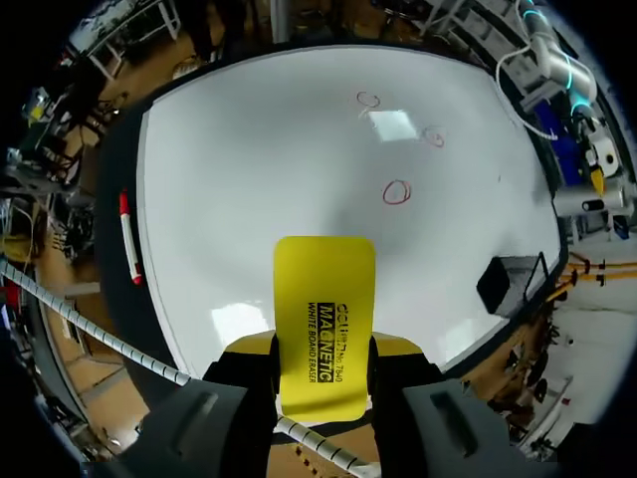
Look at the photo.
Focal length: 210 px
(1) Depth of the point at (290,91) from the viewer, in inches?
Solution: Approximately 9.7 inches
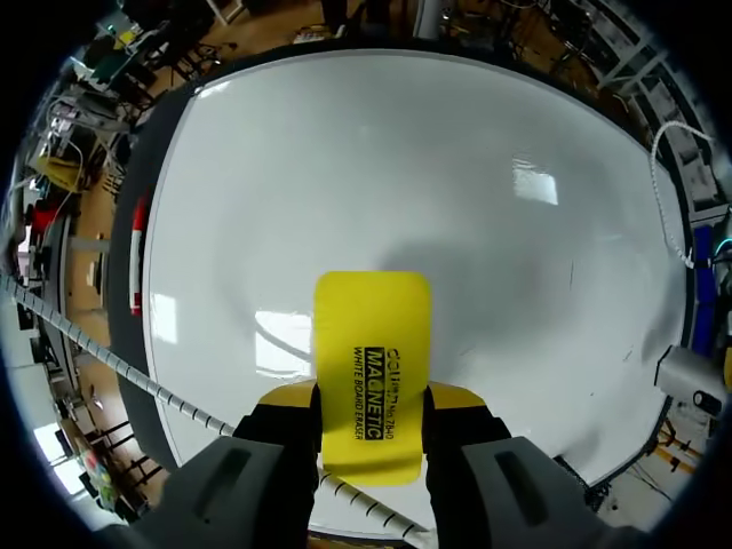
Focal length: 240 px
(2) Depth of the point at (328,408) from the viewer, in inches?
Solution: Approximately 3.4 inches
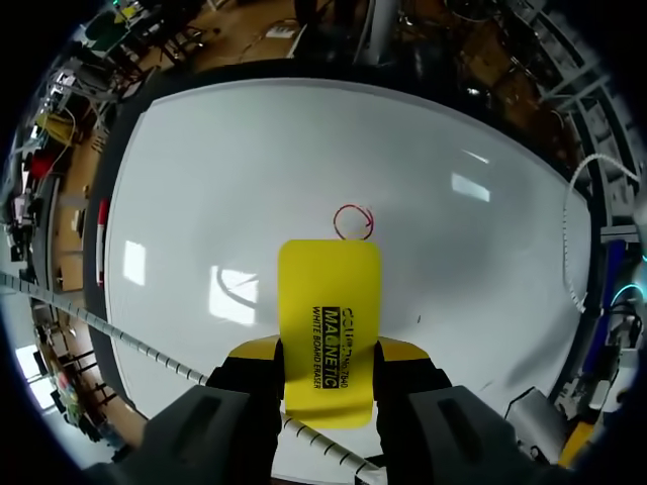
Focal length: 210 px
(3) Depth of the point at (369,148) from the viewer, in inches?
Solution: Approximately 7.4 inches
